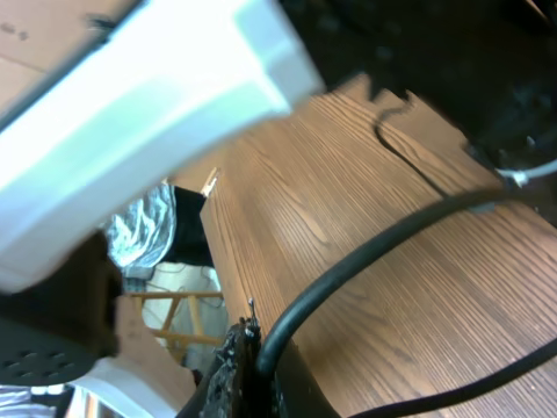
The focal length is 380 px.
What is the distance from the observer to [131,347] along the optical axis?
0.285 meters

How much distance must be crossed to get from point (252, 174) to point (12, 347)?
559mm

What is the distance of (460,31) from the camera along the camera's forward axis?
13.5cm

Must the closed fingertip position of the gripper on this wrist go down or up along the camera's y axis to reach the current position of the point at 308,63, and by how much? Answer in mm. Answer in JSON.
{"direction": "up", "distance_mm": 85}

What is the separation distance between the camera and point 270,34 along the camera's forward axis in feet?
0.401

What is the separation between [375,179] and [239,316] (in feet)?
1.109

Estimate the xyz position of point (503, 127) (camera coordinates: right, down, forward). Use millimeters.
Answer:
(99, -36, 168)

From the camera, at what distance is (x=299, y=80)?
135mm

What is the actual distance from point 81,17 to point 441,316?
0.772m

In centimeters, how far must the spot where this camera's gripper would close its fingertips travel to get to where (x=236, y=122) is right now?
8.9

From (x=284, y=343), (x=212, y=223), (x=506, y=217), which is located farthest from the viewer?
(x=212, y=223)

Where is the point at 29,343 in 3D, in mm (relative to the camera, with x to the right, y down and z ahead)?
(-137, 74, 203)

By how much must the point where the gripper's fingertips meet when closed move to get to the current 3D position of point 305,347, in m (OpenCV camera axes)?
(0.037, 0.140, 0.380)

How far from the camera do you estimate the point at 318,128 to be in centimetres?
58.1

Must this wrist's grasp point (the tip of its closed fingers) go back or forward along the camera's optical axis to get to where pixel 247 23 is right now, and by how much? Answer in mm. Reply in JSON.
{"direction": "forward", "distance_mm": 25}

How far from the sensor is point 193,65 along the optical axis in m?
0.130

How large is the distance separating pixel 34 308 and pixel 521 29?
0.845 ft

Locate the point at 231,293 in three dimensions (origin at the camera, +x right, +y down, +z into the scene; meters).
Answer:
(-0.086, 0.153, 0.685)

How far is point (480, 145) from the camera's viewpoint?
18.7 centimetres

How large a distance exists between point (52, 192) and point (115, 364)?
6.90 inches

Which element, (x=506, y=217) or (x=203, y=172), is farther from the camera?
(x=203, y=172)

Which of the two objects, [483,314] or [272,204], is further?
[272,204]

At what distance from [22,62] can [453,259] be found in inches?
31.77

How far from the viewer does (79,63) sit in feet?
0.469

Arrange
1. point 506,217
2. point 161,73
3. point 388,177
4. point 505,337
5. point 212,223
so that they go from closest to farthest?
point 161,73 → point 505,337 → point 506,217 → point 388,177 → point 212,223

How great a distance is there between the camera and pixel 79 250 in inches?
9.00

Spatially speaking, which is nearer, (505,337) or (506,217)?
(505,337)
